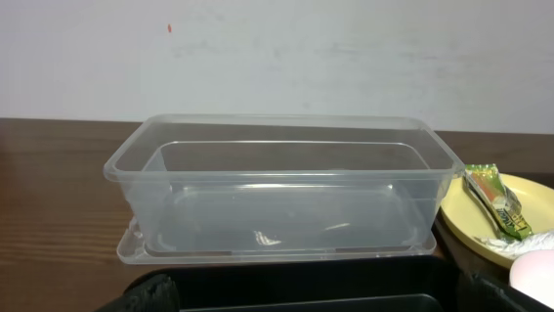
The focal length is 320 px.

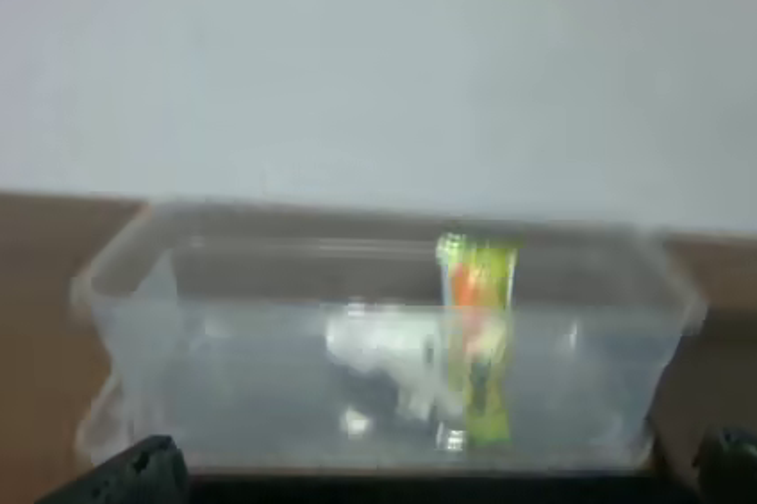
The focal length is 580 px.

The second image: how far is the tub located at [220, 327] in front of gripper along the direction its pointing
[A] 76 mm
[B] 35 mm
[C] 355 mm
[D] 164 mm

D

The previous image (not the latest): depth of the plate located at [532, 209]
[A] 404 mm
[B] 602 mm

A

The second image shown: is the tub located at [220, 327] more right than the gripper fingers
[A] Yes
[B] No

B

